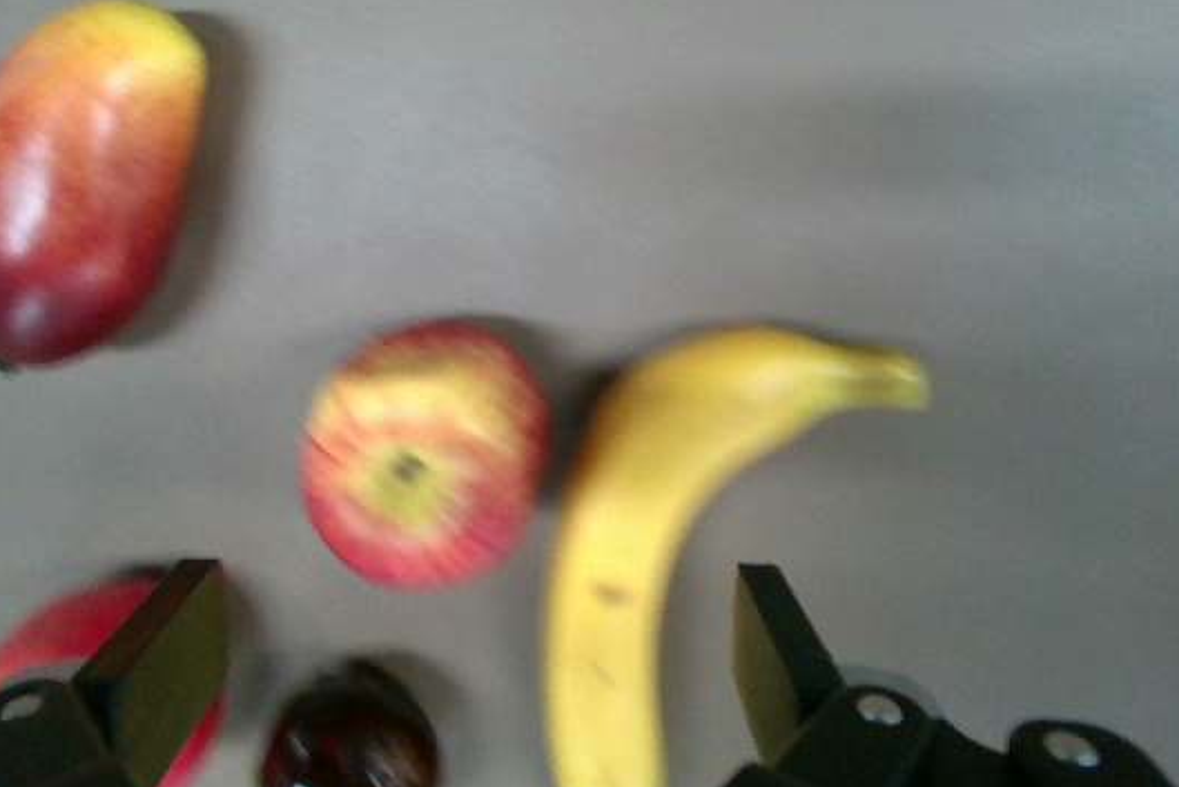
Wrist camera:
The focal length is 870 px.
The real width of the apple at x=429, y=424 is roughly 2.7 inches.
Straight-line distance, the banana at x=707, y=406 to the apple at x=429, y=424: 3.1 inches.
